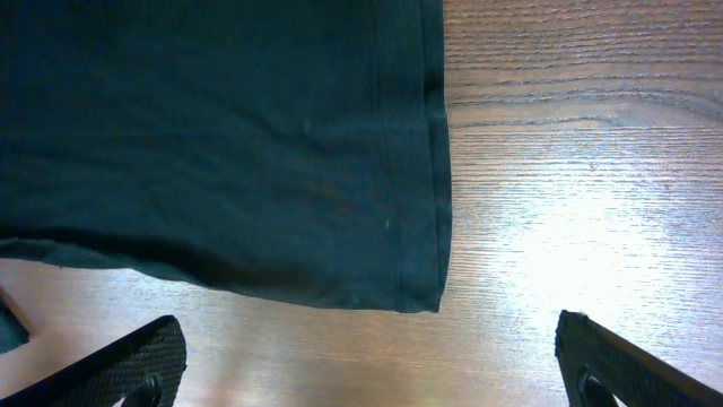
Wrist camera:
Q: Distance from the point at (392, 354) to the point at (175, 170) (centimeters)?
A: 19.3
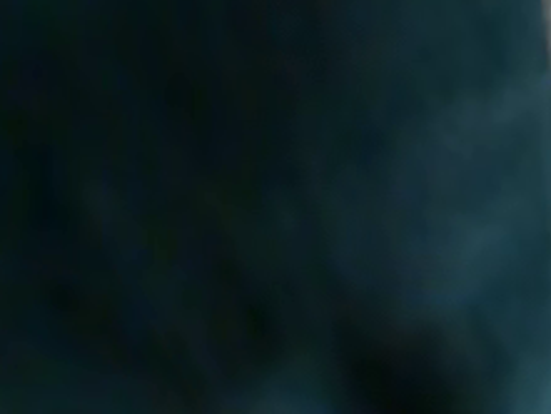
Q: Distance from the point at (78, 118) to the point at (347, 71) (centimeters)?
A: 2.8
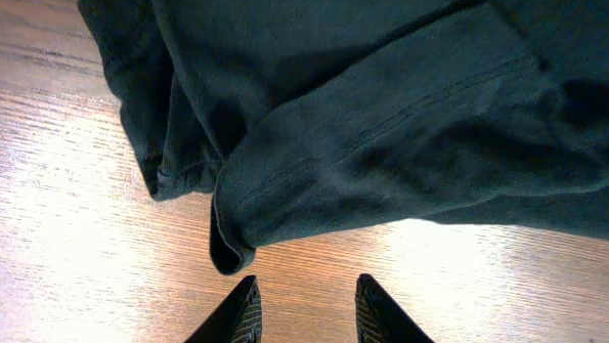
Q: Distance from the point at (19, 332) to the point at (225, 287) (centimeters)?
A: 14.1
